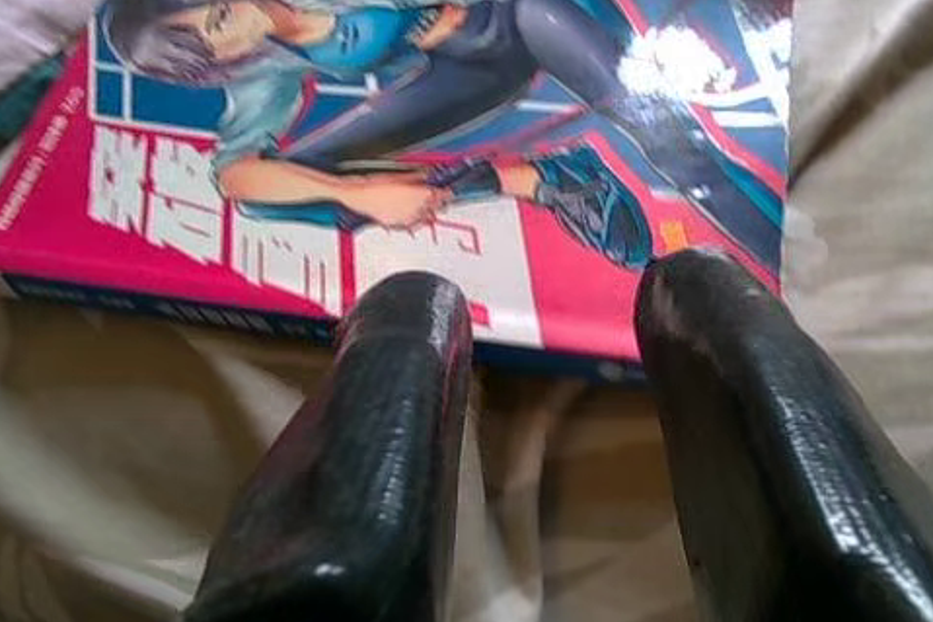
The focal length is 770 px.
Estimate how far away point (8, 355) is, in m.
0.209
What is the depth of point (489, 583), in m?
0.182
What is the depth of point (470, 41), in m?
0.234
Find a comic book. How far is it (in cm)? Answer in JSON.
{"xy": [314, 100], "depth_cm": 22.6}
